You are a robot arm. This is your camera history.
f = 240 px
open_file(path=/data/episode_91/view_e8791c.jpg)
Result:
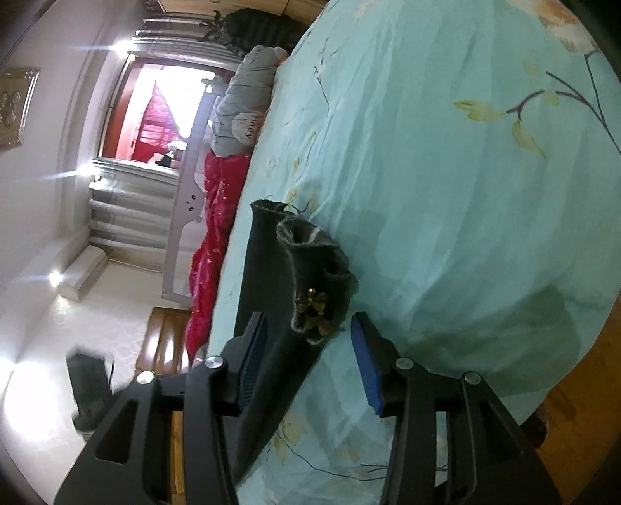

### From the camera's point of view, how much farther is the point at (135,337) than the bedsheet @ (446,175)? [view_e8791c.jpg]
about 60.6 inches

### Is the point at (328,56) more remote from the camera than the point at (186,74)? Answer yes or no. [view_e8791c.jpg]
no

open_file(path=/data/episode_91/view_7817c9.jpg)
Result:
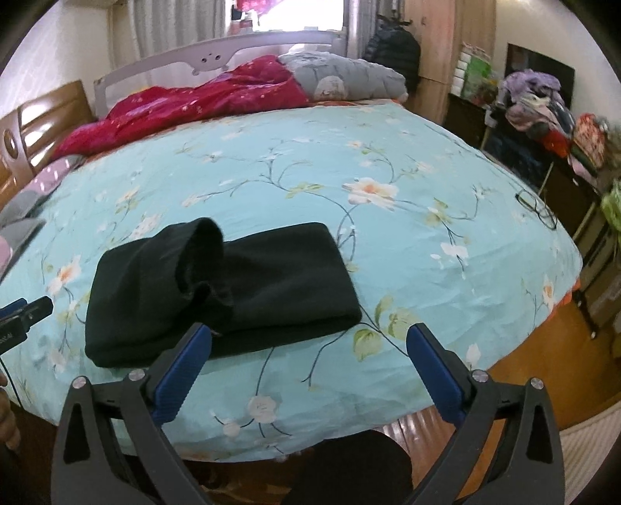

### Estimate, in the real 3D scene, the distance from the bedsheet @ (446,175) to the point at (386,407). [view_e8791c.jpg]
about 3.2 inches

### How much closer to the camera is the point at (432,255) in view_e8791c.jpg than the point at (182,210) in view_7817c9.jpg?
11.6 inches

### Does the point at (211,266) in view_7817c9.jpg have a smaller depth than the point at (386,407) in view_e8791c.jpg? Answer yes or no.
no

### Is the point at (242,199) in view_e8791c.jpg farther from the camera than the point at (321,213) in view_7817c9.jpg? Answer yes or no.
yes

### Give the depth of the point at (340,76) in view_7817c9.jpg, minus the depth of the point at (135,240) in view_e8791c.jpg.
-47.0 inches

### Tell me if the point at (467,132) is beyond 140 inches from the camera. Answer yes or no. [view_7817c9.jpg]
no

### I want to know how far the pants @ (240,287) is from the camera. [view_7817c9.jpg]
about 9.0 inches

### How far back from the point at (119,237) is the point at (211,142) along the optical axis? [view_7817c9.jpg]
about 11.2 inches

